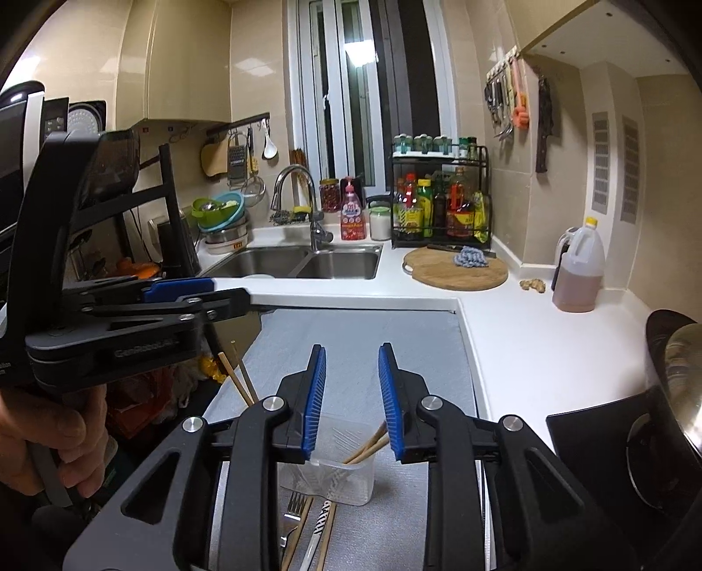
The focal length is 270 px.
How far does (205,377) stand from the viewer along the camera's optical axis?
91.9cm

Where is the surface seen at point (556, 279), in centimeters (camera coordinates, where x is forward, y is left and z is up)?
(62.4, -60.5, 2.4)

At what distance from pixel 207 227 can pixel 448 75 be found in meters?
1.305

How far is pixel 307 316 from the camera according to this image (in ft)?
2.373

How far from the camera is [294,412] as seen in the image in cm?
7.6

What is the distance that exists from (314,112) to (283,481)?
141.6 centimetres

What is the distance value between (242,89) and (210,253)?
0.847m

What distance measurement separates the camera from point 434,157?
89.4 cm

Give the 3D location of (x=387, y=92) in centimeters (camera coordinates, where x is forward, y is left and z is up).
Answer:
(99.9, -16.8, 89.9)

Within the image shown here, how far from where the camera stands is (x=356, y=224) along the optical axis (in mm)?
1146

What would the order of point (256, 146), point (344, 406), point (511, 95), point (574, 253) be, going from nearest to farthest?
point (344, 406) < point (574, 253) < point (511, 95) < point (256, 146)

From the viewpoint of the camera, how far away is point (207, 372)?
35.66 inches

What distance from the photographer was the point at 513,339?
481mm

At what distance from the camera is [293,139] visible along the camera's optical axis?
3.745ft

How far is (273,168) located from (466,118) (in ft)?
2.989

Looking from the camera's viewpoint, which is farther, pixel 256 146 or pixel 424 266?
pixel 256 146

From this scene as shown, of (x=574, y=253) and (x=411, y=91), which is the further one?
(x=411, y=91)
